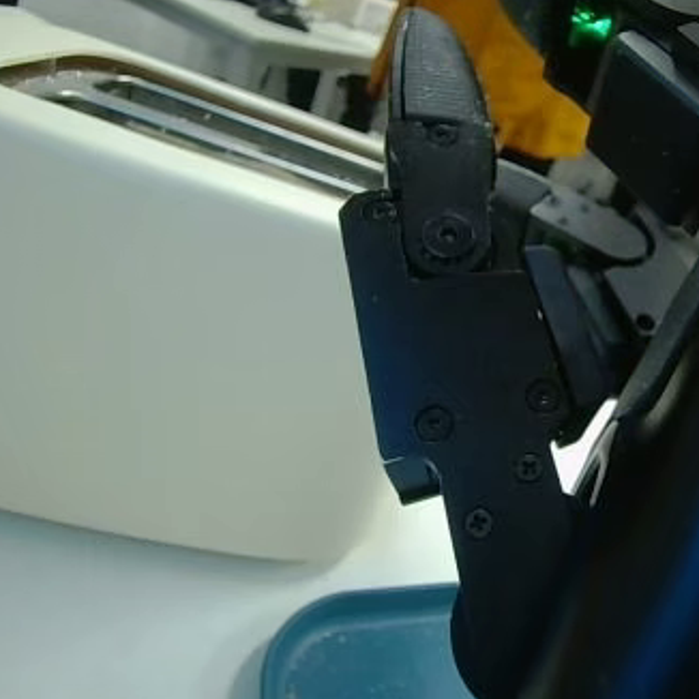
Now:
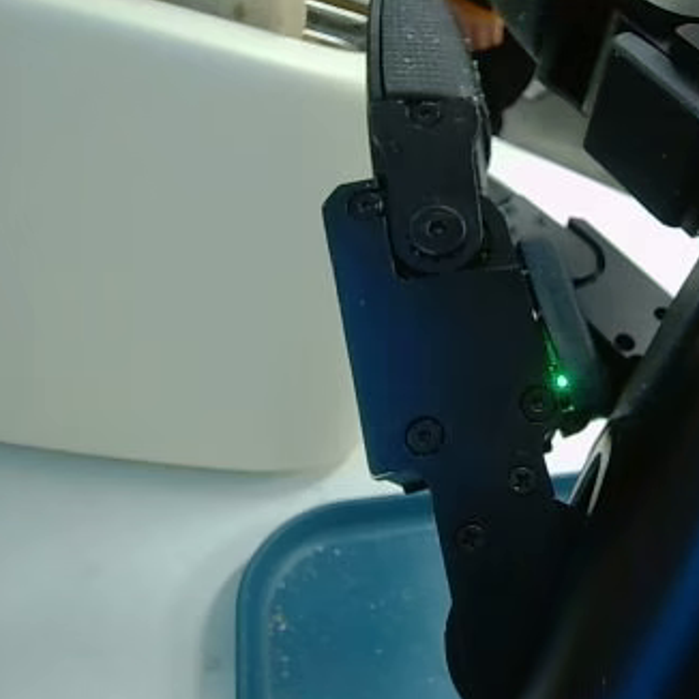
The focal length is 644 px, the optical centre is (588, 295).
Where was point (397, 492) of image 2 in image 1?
[396, 585]
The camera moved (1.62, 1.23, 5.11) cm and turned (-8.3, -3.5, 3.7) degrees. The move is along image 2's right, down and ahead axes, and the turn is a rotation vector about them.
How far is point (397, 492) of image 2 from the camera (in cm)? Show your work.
Match in image 1: (396, 585)
Lens distortion: small
Without the rotation = (396, 585) rotated by (8.3, 3.5, -3.7) degrees = (462, 485)
Parallax in x = 462 - 397 = 65 px
Pixels from centre = 462 - 588 = -126 px
Depth = (focal length * move right - pixels from centre * move ahead) / parallax = (644 * 1.62 - (-126) * 5.11) / 65 = (1043.28 - (-643.86)) / 65 = 1687.14 / 65 = 26.0 cm
